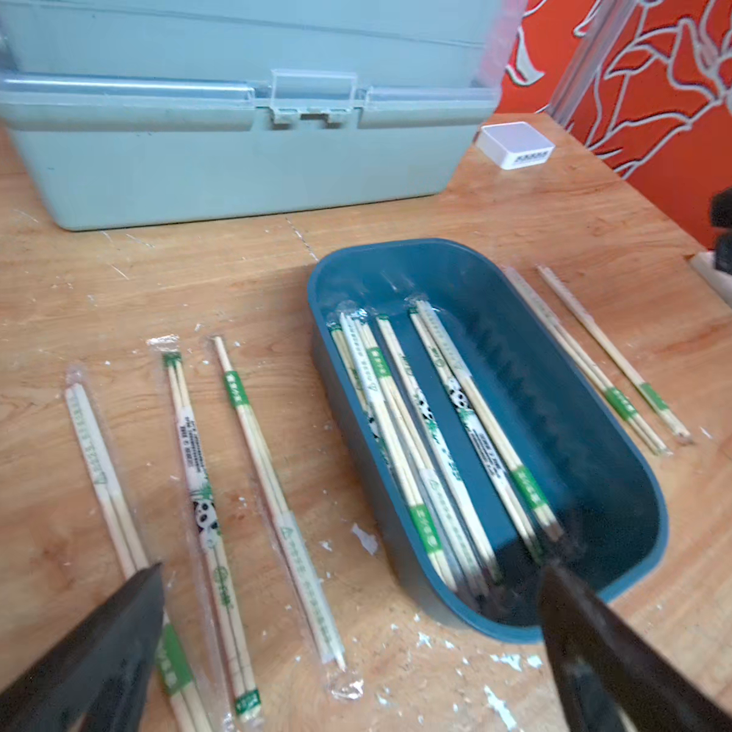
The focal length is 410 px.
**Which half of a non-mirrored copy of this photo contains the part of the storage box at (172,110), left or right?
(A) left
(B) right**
A

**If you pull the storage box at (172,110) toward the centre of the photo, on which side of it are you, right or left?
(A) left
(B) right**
B

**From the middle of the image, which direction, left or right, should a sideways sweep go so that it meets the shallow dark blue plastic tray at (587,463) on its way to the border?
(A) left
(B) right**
B

